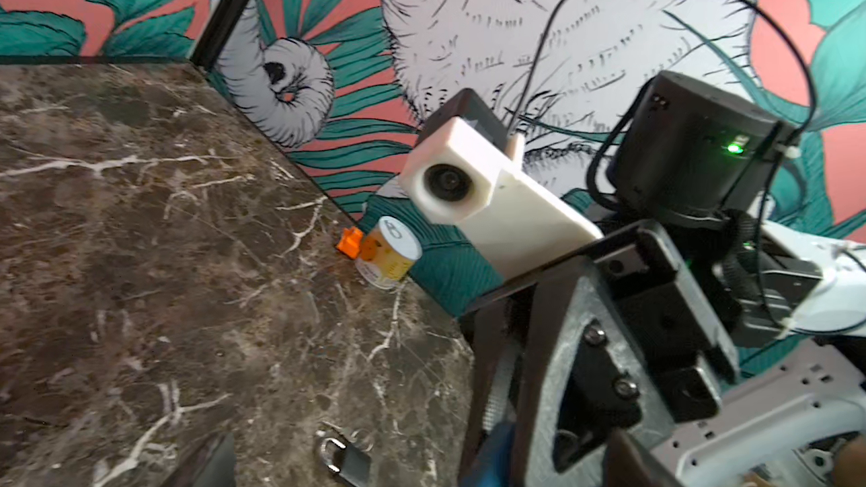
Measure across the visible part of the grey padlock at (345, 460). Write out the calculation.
Real size ≈ 5.2 cm
Edge pixels: (321, 440), (368, 479)
Apparent size = √((368 − 321)² + (479 − 440)²) = 61 px
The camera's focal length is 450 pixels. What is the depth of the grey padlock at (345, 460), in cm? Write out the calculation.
Distance from the camera = focal length × real size ÷ apparent size = 450 × 5.2 ÷ 61 = 38.4 cm
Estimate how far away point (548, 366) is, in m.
0.151
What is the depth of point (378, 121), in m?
0.751
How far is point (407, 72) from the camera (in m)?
0.719
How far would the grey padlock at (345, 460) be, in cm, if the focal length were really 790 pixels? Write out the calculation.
Distance from the camera = focal length × real size ÷ apparent size = 790 × 5.2 ÷ 61 = 67.3 cm
